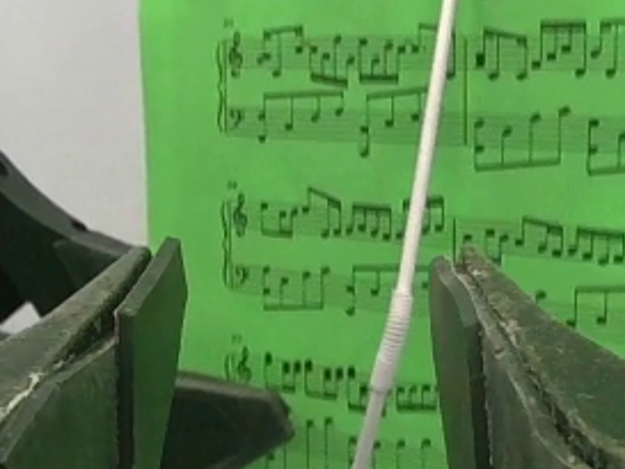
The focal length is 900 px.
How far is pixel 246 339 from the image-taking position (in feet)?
0.742

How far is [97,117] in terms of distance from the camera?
22.51 inches

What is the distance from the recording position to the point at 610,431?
0.074m

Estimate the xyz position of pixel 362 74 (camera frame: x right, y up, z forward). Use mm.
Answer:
(11, 36, 200)

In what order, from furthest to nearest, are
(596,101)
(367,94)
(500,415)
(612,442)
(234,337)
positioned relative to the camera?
1. (234,337)
2. (367,94)
3. (596,101)
4. (500,415)
5. (612,442)

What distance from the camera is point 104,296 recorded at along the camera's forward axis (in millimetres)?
119

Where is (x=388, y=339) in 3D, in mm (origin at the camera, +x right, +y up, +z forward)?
(17, -23, 206)

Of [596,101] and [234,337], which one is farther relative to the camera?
[234,337]

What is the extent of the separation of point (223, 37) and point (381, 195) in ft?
0.177

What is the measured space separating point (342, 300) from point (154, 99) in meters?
0.069

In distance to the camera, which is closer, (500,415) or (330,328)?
(500,415)

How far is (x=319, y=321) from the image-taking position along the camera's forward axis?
0.217 m

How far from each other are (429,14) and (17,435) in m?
0.137

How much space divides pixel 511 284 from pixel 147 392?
0.053 metres

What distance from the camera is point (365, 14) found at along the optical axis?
197 millimetres

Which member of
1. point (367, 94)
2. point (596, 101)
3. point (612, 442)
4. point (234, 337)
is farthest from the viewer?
point (234, 337)

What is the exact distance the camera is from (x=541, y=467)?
7.2cm

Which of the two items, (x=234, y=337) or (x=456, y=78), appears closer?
(x=456, y=78)

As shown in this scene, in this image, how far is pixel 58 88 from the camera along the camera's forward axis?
573 mm

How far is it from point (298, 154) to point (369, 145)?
0.059ft

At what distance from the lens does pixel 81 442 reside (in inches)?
3.89

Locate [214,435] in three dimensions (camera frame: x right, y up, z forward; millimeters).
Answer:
(-23, -46, 213)
